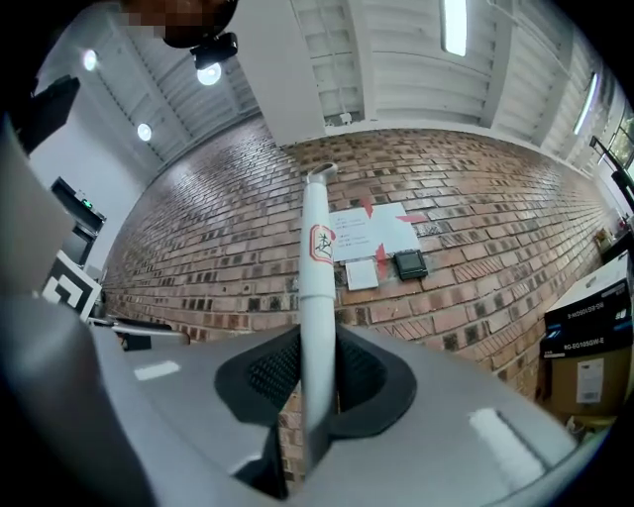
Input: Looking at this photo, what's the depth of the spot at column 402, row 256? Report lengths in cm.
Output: around 42.6 cm
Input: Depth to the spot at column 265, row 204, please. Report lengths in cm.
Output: around 70.5 cm
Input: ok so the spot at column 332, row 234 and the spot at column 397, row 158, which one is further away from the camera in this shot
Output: the spot at column 397, row 158
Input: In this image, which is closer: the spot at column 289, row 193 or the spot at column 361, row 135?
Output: the spot at column 289, row 193
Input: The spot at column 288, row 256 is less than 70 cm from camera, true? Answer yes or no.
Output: yes
